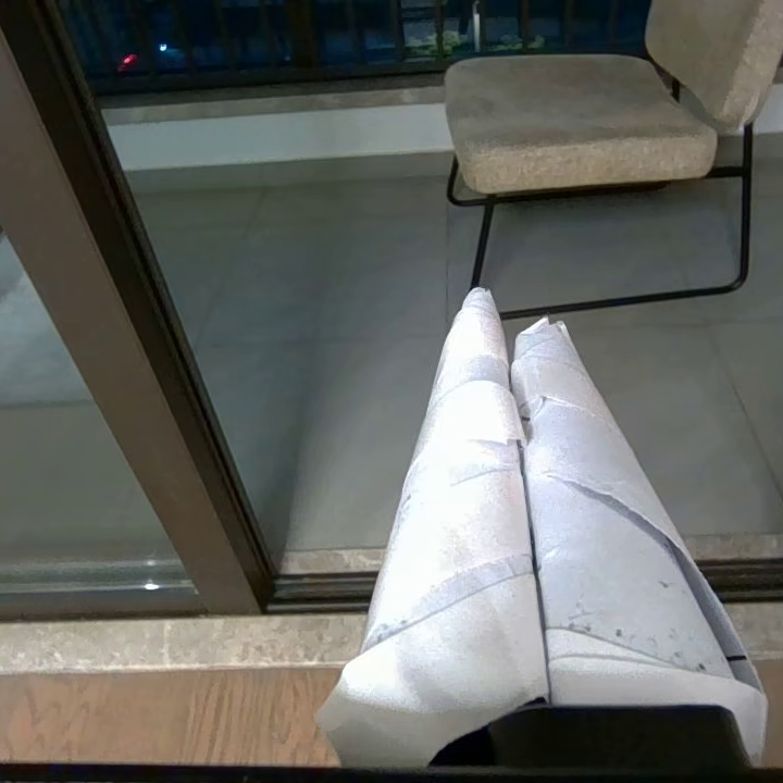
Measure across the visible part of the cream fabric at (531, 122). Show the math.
True span ≈ 52.1 cm
Edge pixels: (449, 129), (686, 110)
Span in pixels = √((686 − 449)² + (129 − 110)²) = 238 px
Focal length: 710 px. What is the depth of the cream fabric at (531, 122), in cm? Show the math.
Distance = focal length × true span / span in pixels = 710 × 52.1 / 238 = 155.4 cm
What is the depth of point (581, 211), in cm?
198.7
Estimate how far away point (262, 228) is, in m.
2.021
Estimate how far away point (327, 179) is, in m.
2.205
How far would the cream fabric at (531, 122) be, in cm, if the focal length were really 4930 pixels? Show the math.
Distance = focal length × true span / span in pixels = 4930 × 52.1 / 238 = 1079.2 cm
